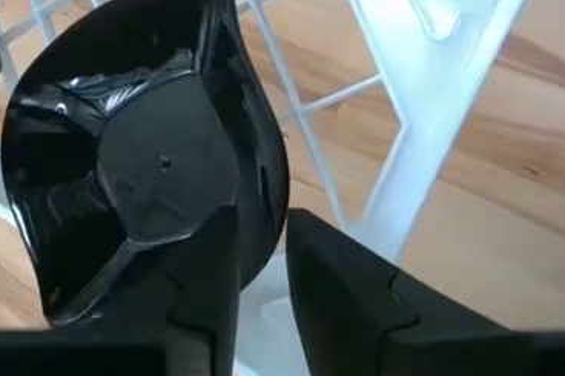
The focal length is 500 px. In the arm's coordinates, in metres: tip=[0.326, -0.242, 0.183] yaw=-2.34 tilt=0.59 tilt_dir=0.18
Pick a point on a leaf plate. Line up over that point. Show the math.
Leaf plate: at (146, 177)
Where the gripper would land: (282, 219)
Error right in the picture ≈ -0.039 m
Error up in the picture ≈ 0.008 m
Picture right, in the arm's axes = (cos(yaw), sin(yaw)) = (cos(-2.34), sin(-2.34)) = (-0.696, -0.718)
Picture up, in the arm's axes = (-sin(yaw), cos(yaw)) = (0.718, -0.696)
Move = error right × picture right + error up × picture up = -0.039 × (-0.696, -0.718) + 0.008 × (0.718, -0.696) = (0.033, 0.022) m
Target = tip + move = (0.326, -0.242) + (0.033, 0.022) = (0.359, -0.220) m
Distance to move = √(0.033² + 0.022²) = 0.040 m
Lined up to begin with (within 0.02 m)? 0.040 ≥ 0.02, so no
